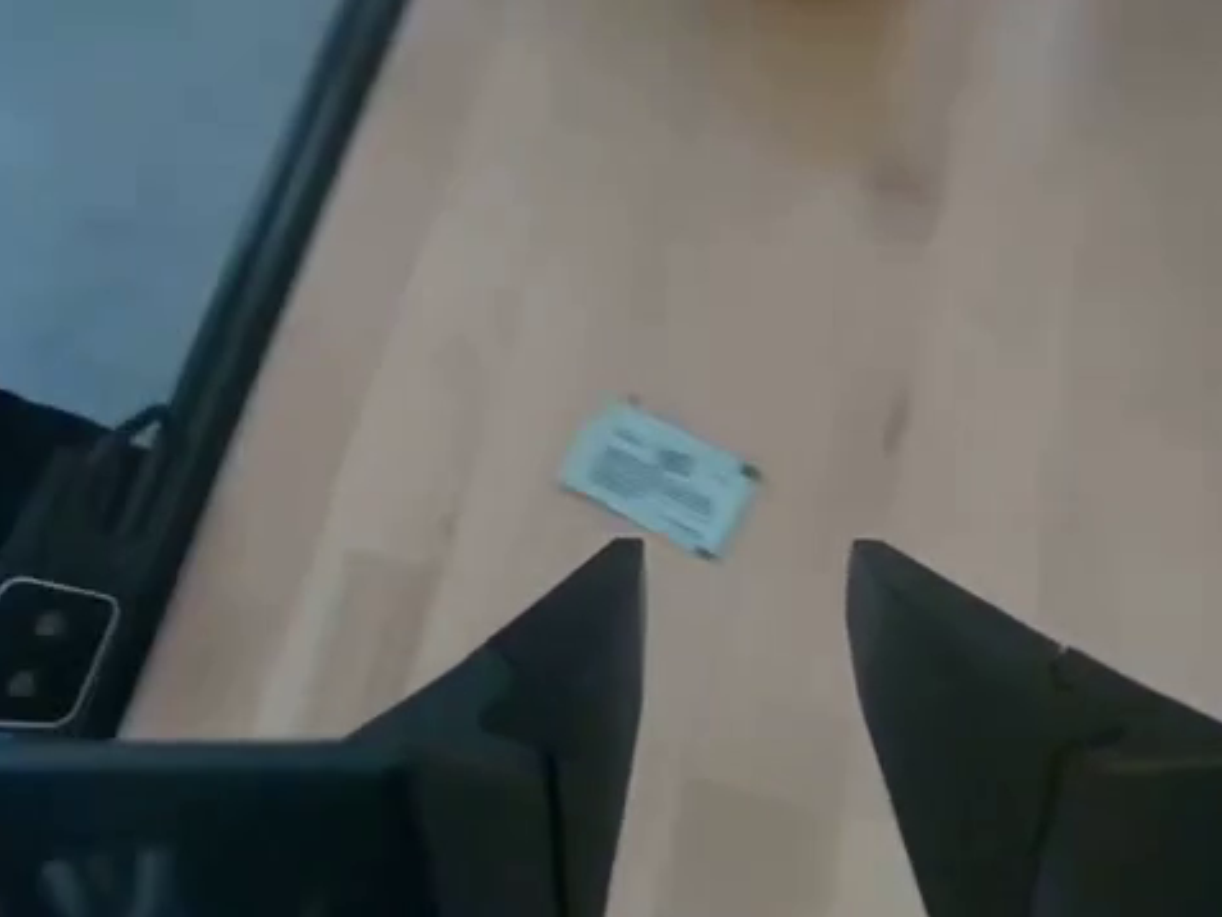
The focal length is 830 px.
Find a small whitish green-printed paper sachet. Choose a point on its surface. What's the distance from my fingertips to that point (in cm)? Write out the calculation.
Where the fingertips would meet: pixel (751, 596), depth ≈ 10.9 cm
Small whitish green-printed paper sachet: pixel (672, 482), depth ≈ 27.3 cm
Ahead = object depth − fingertip depth = 27.3 − 10.9 = 16.4 cm
Right of the fingertips ≈ -1.0 cm
Down from the fingertips ≈ -1.0 cm
Total distance = √(ahead² + right² + down²) = √(16.4² + (-1.0)² + (-1.0)²) = 16.5 cm
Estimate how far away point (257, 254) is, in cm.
32.1
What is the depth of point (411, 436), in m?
0.291
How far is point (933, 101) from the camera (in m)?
0.307
